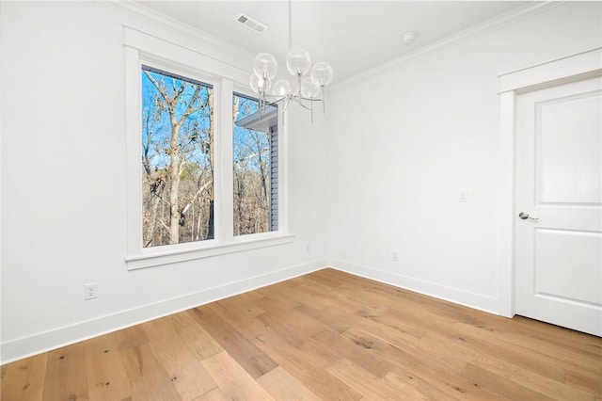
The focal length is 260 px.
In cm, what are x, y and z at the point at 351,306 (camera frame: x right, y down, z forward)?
(52, 109, 267)

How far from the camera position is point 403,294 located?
298 cm

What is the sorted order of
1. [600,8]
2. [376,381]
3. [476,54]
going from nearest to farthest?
[376,381]
[600,8]
[476,54]

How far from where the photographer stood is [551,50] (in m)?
2.18

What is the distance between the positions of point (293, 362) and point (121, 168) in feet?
6.91

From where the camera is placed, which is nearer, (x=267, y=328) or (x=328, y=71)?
(x=328, y=71)

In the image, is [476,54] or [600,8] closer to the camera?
[600,8]

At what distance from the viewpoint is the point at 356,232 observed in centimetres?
371

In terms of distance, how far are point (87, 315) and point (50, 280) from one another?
0.39m

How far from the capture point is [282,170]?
3.50 meters

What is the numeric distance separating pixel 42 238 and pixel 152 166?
100cm

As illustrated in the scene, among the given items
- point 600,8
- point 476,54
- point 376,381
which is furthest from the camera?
point 476,54

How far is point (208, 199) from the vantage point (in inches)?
114

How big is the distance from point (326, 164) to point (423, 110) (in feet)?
5.05

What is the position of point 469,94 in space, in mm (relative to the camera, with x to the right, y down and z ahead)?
(1716, -1076, 2633)

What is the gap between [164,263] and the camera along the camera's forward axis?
8.13 feet

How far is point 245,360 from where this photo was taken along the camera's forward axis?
180 cm

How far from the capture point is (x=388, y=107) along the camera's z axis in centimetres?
329

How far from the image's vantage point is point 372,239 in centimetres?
351

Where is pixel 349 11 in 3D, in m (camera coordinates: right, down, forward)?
(0.44, -1.71, 2.35)

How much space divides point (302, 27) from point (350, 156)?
174 centimetres

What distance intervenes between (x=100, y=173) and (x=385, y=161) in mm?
3023

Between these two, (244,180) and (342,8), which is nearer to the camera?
(342,8)
